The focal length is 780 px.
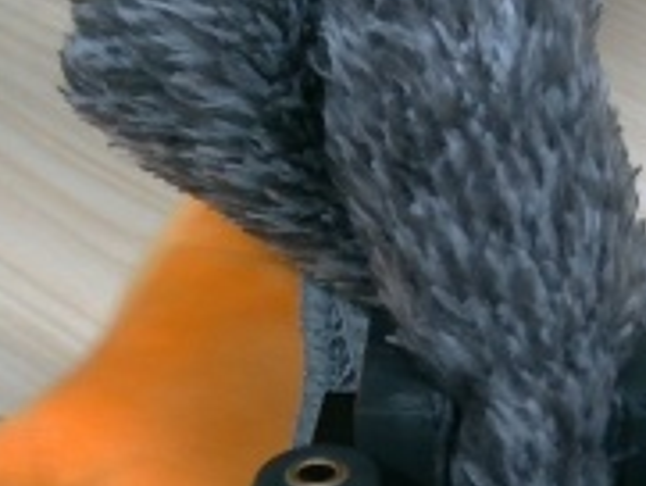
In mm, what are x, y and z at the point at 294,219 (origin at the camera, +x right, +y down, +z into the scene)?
(-3, -3, 89)

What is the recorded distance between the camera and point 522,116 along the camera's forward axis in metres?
0.071

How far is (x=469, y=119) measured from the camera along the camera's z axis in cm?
7.2

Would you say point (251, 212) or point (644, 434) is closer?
point (644, 434)

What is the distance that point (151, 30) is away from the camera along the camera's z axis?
0.270ft

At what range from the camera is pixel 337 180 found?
8.4cm

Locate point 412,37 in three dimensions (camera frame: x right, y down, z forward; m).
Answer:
(0.009, -0.019, 0.073)

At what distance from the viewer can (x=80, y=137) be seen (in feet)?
0.875

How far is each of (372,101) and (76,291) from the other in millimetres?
183

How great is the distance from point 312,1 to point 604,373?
0.048 metres

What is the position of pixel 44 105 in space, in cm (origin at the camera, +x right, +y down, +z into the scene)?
(-9.0, -4.5, 27.5)

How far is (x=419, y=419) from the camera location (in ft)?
0.237

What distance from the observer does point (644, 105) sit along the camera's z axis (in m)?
0.263

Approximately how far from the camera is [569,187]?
72mm

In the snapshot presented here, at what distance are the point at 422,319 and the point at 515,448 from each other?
0.59 inches

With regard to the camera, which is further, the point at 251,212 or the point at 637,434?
the point at 251,212

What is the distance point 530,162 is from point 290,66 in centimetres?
2.8

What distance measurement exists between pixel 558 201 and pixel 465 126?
0.011 metres

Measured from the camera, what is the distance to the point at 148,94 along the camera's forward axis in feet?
0.279
